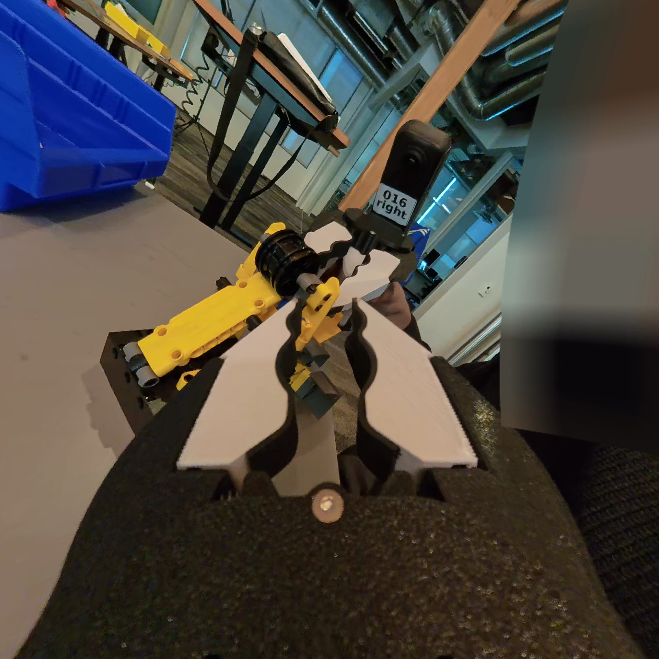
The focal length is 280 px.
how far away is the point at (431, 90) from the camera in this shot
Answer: 2.146 m
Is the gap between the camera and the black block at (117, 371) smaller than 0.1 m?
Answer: no
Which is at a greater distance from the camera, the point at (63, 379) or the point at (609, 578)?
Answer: the point at (609, 578)
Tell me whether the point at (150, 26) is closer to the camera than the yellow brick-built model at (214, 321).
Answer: no
